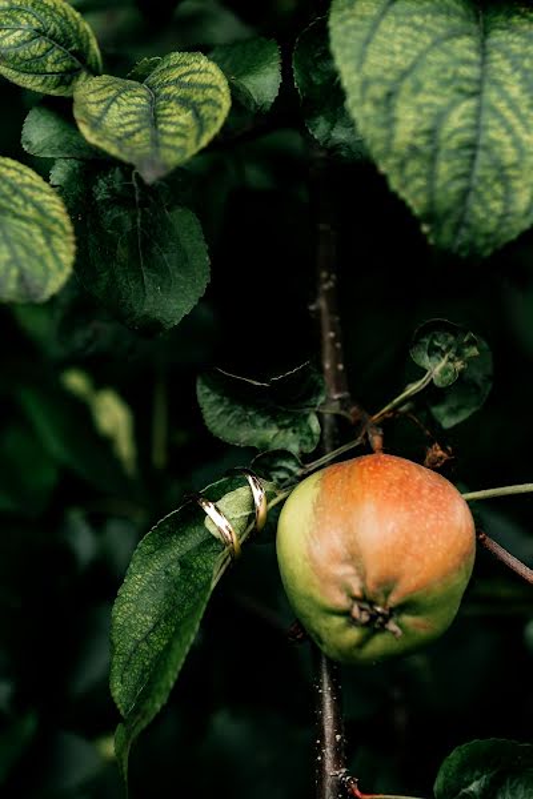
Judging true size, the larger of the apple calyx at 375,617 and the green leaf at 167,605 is the green leaf.
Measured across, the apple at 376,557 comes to 6 cm.
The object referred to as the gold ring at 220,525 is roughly 2 cm long.
